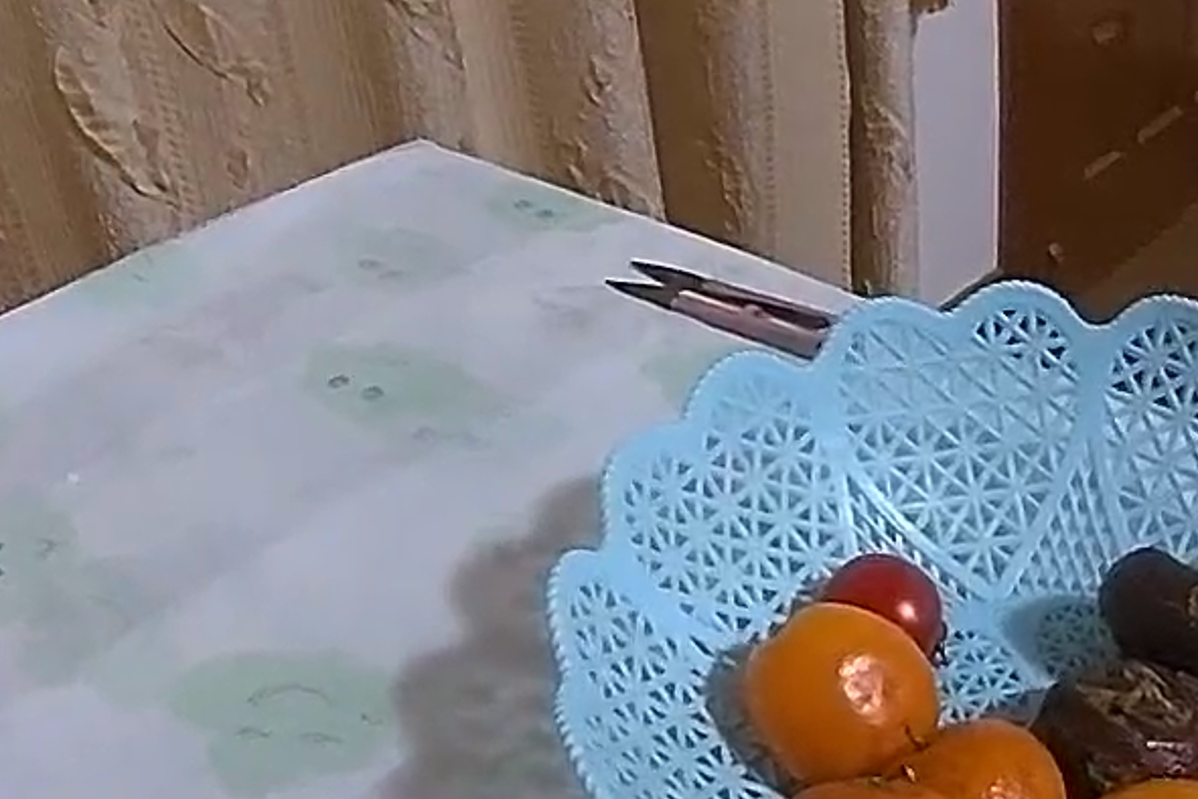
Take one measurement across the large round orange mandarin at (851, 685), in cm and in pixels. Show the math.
Actual size ≈ 3.7 cm
Edges: (767, 748), (913, 639)
Size in pixels = √((913 − 767)² + (748 − 639)²) = 182 px
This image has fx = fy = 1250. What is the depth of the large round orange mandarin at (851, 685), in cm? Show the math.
Depth = focal length × actual size ÷ size in pixels = 1250 × 3.7 ÷ 182 = 25.4 cm
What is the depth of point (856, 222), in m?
1.06
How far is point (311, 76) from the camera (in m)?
0.82
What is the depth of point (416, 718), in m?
0.30
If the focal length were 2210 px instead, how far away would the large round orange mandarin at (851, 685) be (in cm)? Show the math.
Depth = focal length × actual size ÷ size in pixels = 2210 × 3.7 ÷ 182 = 44.9 cm
